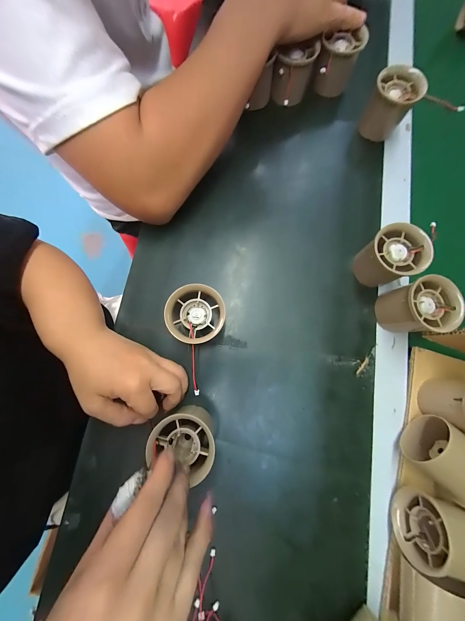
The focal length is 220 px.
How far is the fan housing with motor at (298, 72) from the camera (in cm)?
29.1
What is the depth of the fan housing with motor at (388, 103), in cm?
28.2
